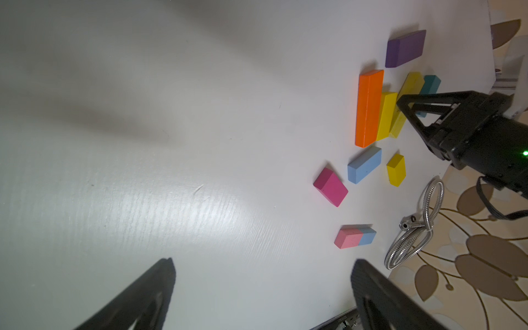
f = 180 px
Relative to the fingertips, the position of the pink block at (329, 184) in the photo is higher.
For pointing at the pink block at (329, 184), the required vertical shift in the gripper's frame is down.
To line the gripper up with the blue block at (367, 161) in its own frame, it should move 0.155 m to the right and 0.031 m down.
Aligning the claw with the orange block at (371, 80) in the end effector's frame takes 0.128 m to the right and 0.072 m up.
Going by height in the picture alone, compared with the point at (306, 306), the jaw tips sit higher.
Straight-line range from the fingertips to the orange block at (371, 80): 0.228 m.
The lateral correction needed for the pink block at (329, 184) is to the right.
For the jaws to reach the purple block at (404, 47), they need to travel 0.176 m to the right, 0.107 m up and 0.203 m forward.
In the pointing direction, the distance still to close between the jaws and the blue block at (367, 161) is 0.184 m.
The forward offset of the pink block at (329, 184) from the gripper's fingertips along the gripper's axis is 0.144 m.
